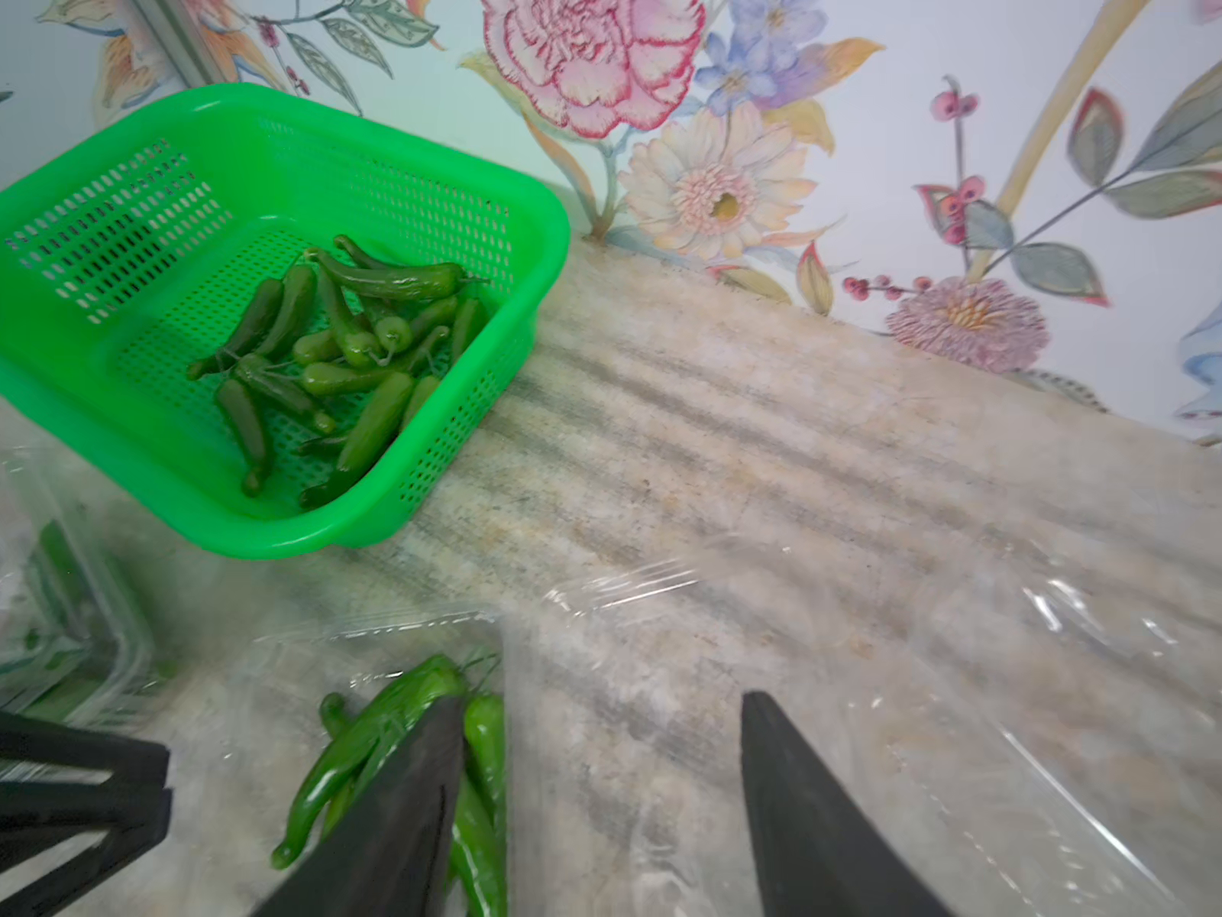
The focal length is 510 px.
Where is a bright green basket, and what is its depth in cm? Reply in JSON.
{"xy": [90, 281], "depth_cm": 38.7}
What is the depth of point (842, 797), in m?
0.069
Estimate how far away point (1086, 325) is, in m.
0.313
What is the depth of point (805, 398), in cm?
36.3
